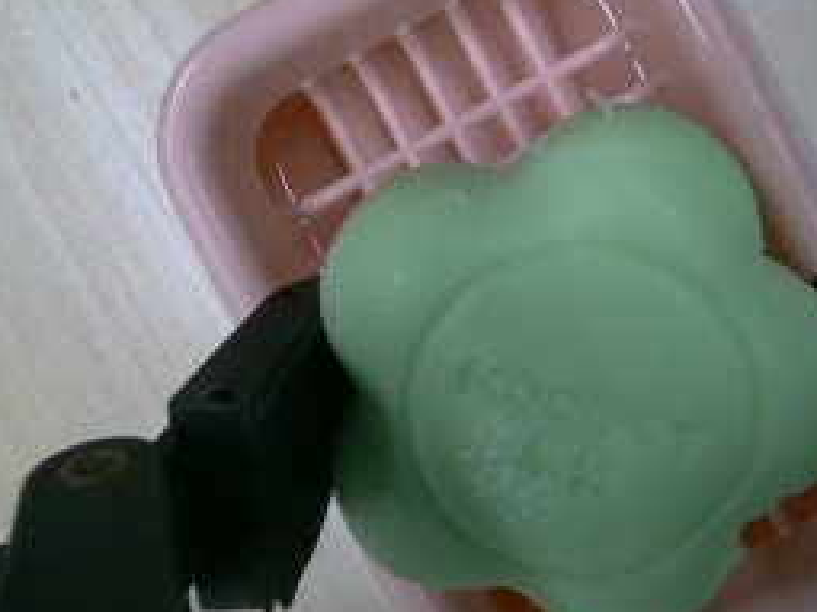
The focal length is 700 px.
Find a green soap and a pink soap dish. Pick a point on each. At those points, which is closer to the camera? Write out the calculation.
Green soap: at (597, 360), depth ≈ 6.8 cm
Pink soap dish: at (312, 65), depth ≈ 10.6 cm
Compare the depths: 6.8 < 10.6
Answer: green soap
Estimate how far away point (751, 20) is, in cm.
12.9
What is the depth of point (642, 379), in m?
0.07
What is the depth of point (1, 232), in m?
0.14
